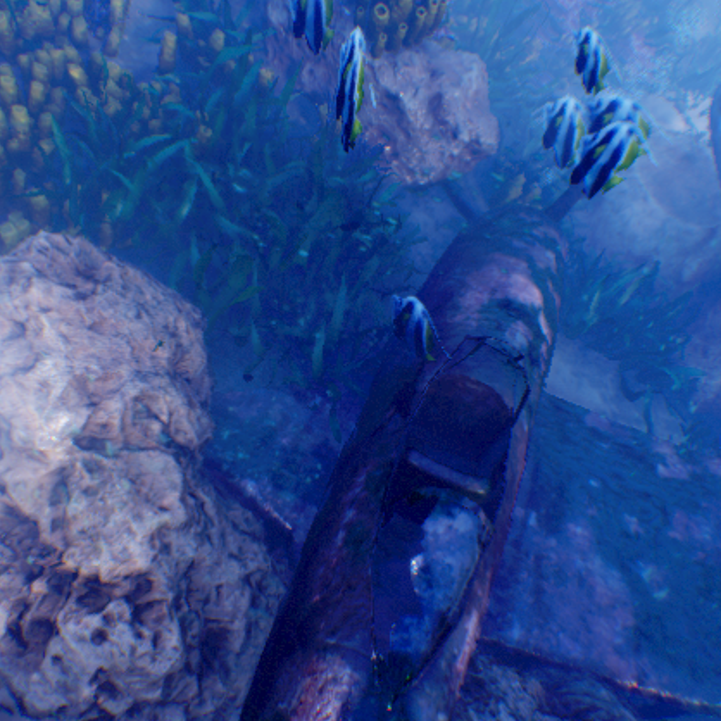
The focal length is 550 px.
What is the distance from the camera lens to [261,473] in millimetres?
4488

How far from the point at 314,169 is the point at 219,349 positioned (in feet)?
6.29

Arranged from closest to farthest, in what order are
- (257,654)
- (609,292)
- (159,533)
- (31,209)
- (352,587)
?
(352,587), (159,533), (257,654), (31,209), (609,292)

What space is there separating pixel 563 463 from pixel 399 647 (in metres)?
3.41

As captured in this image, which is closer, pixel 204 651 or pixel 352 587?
pixel 352 587

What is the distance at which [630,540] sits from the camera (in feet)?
16.5

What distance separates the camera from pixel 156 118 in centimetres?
526

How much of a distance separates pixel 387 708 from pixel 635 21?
14082 mm

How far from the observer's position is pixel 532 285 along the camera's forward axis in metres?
5.23

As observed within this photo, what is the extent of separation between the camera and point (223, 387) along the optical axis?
4843mm

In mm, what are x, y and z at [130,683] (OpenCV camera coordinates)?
(-1218, 1702, 2831)

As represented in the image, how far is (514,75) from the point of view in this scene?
9.46m

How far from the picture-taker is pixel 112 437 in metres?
3.15

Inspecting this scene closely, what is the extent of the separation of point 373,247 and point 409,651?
3960mm

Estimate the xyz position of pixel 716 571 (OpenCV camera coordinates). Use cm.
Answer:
(304, 182, 494)

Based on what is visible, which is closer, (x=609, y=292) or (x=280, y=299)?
(x=280, y=299)

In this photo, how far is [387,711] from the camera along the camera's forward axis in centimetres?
244

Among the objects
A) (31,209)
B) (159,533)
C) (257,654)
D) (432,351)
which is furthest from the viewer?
(31,209)

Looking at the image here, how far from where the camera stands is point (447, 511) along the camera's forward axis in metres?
2.88

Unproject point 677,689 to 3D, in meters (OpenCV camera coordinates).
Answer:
(2.34, 2.45, 4.26)

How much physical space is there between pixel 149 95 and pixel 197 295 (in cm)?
239

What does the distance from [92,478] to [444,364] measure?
250 centimetres

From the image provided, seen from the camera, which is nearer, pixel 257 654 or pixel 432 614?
pixel 432 614
